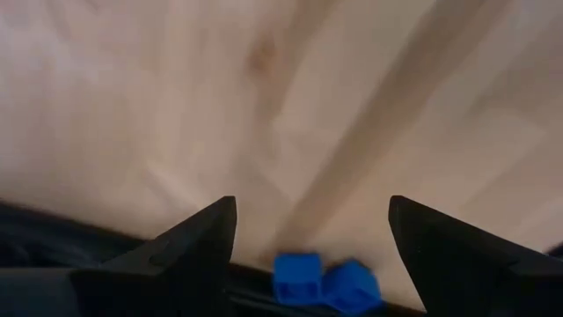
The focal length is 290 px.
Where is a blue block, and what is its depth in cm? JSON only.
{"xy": [297, 268], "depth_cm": 20.6}
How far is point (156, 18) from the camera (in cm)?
11.5
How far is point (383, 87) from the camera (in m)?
0.132
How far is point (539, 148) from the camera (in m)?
0.151
